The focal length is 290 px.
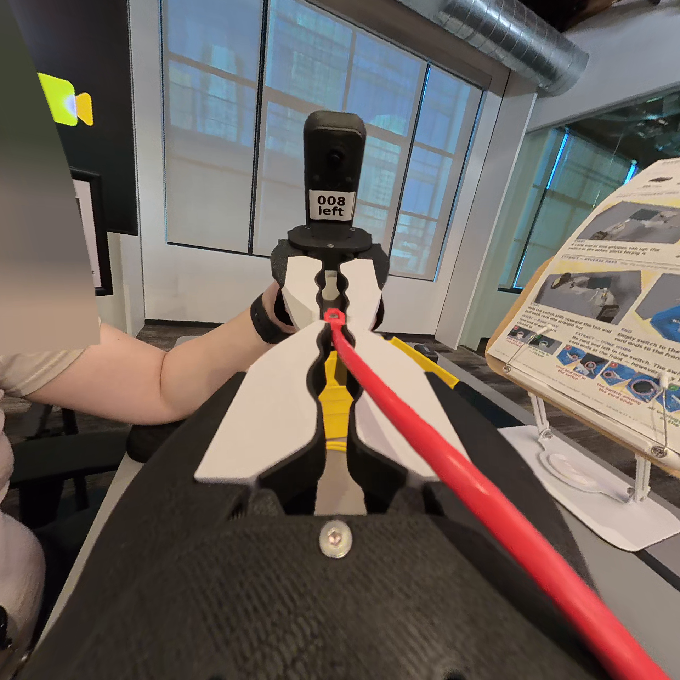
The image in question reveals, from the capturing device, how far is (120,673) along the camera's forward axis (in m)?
0.037

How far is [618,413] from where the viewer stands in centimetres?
34.4

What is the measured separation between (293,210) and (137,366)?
2797 millimetres

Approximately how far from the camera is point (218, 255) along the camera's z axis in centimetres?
267.5

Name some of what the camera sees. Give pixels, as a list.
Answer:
- yellow bin (423,358)

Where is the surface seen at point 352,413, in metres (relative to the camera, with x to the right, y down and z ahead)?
(0.003, 0.021, 0.080)

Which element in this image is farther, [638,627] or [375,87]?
[375,87]

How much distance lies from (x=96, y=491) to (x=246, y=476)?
1381 mm

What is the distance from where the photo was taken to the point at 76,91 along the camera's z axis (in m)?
1.001

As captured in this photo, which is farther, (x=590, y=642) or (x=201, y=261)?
(x=201, y=261)

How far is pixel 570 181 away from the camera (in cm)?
387.2

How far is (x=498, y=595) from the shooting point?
0.143 feet

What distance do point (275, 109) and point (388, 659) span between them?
10.624 feet

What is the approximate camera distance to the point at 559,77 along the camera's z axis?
248.3 centimetres

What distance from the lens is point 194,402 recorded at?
373 millimetres

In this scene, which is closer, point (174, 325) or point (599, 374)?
point (599, 374)

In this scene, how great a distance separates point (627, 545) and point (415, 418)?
1.611 ft

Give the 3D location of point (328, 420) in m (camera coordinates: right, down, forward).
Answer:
(-0.018, 0.119, 0.422)
